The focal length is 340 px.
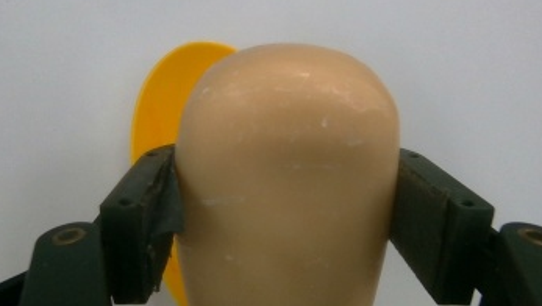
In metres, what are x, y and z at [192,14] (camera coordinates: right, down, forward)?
(-0.046, -0.080, 0.192)

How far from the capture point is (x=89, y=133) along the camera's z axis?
0.169 m

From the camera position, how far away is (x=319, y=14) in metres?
0.208

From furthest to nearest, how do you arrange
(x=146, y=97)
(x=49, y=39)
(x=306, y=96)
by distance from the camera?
1. (x=49, y=39)
2. (x=146, y=97)
3. (x=306, y=96)

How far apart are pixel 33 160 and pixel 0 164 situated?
0.050ft

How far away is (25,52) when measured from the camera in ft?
0.558

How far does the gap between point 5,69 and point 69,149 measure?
5.6cm

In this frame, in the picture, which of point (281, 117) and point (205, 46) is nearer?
point (281, 117)

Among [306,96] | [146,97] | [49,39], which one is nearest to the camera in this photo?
[306,96]

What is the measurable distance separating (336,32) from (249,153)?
15.4cm

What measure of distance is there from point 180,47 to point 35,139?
0.320 feet

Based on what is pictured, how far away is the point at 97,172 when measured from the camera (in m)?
0.166

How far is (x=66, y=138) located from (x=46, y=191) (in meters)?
0.028

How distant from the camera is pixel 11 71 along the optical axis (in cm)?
16.7

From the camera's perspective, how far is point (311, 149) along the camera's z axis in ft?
0.266

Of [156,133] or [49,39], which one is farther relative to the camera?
[49,39]

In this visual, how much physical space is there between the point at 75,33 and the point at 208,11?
2.95 inches

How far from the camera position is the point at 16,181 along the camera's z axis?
158mm

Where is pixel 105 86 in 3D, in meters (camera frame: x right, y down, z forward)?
(-0.089, -0.036, 0.175)

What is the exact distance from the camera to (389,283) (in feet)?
0.611

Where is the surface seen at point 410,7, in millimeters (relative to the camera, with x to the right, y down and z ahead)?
(89, -94, 222)

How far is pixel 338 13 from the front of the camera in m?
0.211

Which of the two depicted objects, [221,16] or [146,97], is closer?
[146,97]
